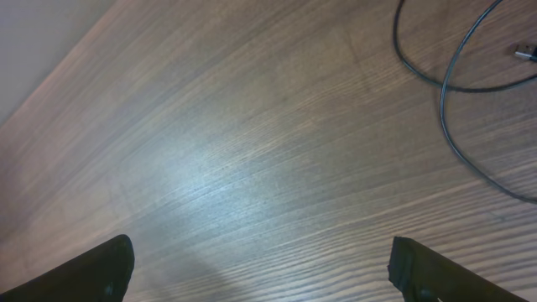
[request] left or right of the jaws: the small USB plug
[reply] right
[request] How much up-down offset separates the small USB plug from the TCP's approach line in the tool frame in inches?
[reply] 2.0 inches up
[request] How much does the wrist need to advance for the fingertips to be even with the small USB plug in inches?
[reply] 7.8 inches
